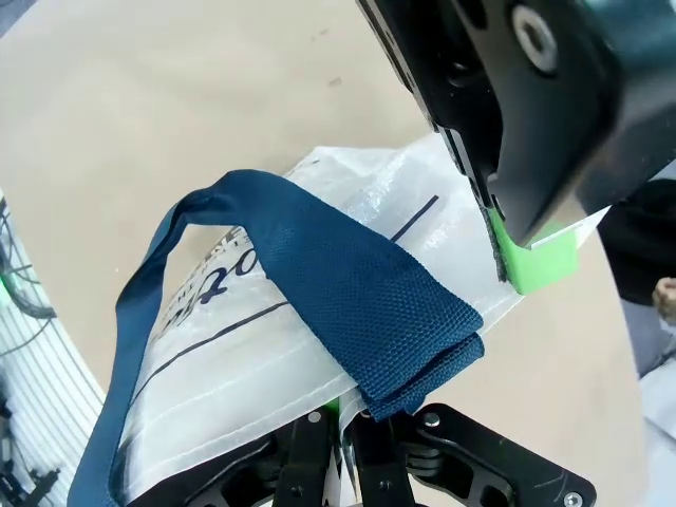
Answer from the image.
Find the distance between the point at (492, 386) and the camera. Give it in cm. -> 37.1 cm
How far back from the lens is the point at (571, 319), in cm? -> 35.6 cm
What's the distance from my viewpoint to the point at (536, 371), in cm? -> 36.4 cm
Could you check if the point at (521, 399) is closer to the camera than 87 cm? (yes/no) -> Yes
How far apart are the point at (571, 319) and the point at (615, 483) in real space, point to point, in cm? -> 26.6 cm
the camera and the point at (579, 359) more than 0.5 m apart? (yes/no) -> No
